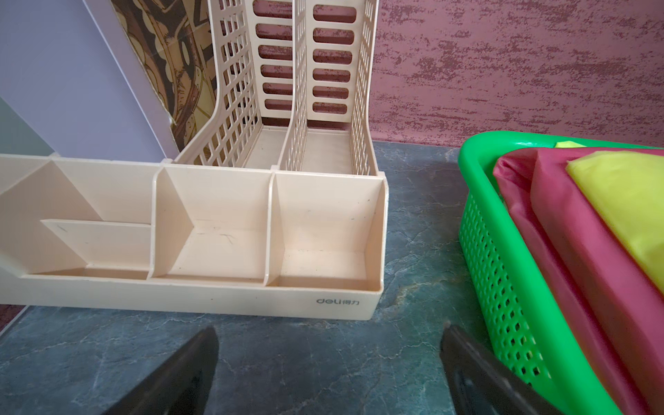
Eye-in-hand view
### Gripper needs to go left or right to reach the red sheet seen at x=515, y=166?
Right

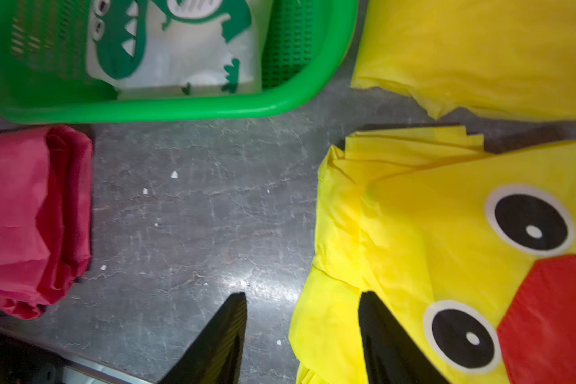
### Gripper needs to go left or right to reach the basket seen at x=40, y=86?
Left

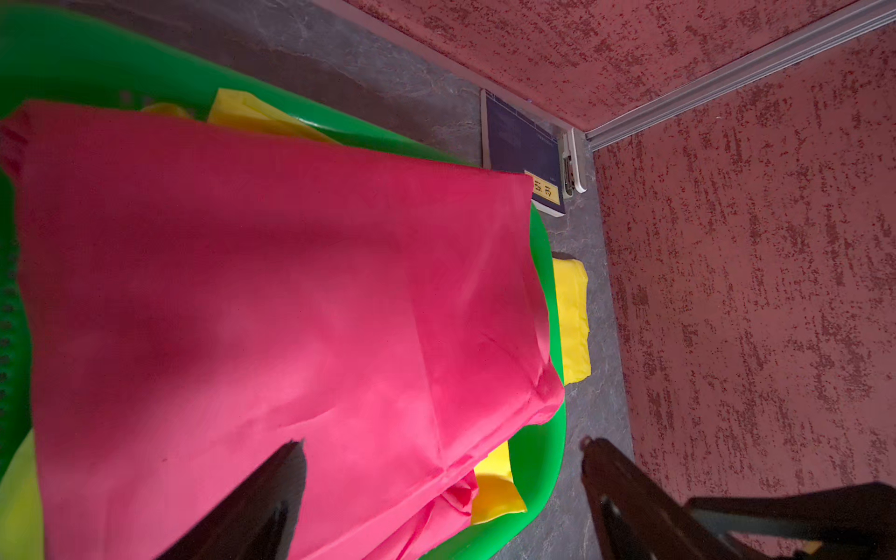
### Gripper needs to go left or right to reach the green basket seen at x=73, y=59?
Left

